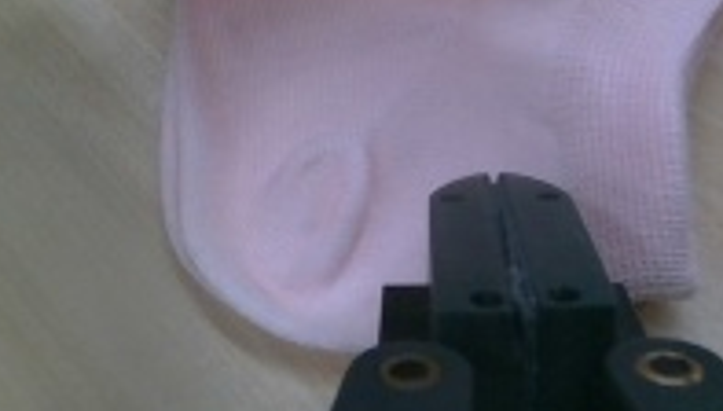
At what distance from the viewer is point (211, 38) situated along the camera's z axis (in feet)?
0.455

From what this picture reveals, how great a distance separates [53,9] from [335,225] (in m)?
0.090

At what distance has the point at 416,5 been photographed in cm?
13.3

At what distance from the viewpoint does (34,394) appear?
118 millimetres

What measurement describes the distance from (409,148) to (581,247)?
4.0cm

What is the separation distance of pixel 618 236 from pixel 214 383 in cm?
5.9

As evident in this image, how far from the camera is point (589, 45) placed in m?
0.110

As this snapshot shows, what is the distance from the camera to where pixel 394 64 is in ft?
0.413

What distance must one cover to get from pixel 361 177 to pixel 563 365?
0.156 feet

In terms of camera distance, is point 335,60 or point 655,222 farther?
point 335,60

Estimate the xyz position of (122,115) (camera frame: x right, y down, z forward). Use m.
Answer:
(-0.041, -0.016, 0.143)

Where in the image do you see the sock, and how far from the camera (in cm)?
[438, 100], 11.8 cm

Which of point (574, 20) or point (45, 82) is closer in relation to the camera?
point (574, 20)

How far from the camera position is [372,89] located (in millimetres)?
123

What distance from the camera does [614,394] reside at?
2.51 inches

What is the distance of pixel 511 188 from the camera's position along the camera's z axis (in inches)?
3.55

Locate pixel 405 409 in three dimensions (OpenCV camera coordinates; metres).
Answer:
(0.004, 0.016, 0.062)

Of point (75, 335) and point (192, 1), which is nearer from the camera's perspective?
point (75, 335)
